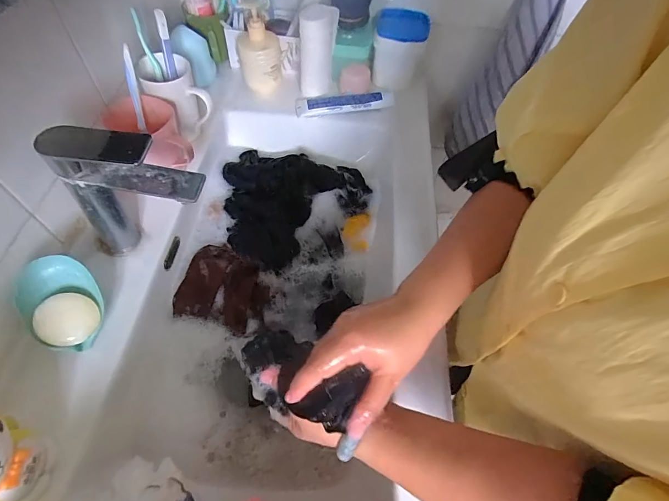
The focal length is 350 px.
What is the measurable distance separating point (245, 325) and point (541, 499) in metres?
0.372

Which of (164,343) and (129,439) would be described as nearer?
(129,439)

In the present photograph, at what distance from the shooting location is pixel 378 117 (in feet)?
2.207

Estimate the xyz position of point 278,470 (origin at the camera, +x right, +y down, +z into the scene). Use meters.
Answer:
(-0.066, 0.258, 0.415)

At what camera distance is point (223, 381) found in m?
0.474

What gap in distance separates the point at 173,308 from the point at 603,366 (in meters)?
0.480

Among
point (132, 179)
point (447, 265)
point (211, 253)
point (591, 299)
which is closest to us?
point (591, 299)

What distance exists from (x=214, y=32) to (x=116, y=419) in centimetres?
65.8

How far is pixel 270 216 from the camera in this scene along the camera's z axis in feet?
1.909

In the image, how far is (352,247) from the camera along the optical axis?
588mm

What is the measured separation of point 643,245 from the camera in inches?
7.19

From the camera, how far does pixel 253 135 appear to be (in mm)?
668

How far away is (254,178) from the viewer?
632 mm

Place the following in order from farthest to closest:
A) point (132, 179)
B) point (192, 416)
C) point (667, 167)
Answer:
1. point (192, 416)
2. point (132, 179)
3. point (667, 167)

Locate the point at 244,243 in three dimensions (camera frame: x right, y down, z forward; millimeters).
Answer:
(-144, -11, 559)

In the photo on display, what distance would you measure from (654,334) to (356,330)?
7.39 inches

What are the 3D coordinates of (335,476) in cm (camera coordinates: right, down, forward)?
(0.0, 26.7, 42.1)

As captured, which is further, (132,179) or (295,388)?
(132,179)

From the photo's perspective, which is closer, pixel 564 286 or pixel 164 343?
pixel 564 286

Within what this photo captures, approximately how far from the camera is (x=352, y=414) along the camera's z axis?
11.71 inches

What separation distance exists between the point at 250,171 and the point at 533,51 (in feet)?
1.848

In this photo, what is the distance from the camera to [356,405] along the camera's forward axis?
0.299 metres

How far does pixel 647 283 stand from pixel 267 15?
76.4 centimetres
